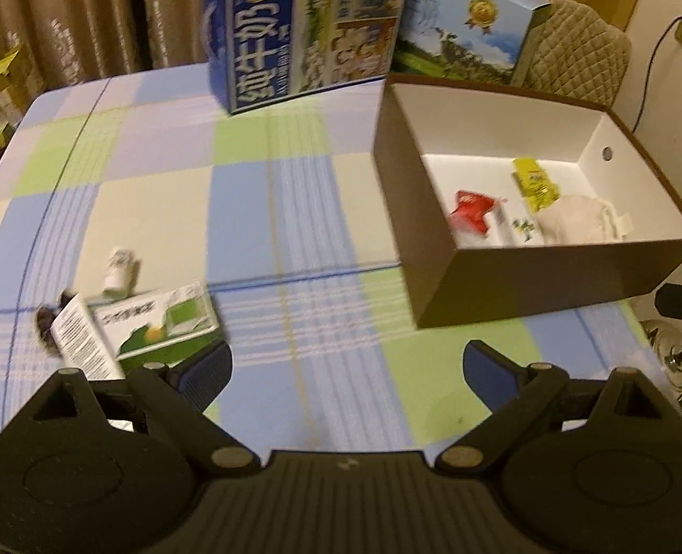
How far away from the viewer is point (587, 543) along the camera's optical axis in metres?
0.037

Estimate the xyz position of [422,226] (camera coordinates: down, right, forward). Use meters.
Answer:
(-0.041, 0.067, 0.319)

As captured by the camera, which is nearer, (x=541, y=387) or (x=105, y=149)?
(x=541, y=387)

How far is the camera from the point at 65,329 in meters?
0.271

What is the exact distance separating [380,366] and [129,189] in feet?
1.127

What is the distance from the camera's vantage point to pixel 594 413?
67 millimetres

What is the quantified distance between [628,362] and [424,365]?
0.796ft

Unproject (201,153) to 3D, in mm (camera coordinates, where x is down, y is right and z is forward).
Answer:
(-152, -176, 454)

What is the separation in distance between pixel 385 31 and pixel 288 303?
44.1 centimetres

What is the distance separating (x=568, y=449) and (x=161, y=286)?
36.1cm

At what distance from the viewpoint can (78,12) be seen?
1.004 m

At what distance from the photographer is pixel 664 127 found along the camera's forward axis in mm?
620

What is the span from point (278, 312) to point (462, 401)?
0.590ft

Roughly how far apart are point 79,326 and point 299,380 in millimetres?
190

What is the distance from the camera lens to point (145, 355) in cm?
28.6

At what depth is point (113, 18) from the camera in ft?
3.424

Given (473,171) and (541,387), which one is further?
(473,171)

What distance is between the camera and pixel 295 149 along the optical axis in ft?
1.553

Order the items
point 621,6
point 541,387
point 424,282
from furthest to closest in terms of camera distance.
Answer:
point 621,6
point 424,282
point 541,387

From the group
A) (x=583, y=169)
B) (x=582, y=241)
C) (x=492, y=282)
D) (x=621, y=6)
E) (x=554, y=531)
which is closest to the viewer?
(x=554, y=531)

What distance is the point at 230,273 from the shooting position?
366mm

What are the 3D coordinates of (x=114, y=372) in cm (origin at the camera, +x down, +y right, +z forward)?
(7.6, -17.4, 26.3)

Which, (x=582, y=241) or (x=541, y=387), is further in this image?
(x=582, y=241)
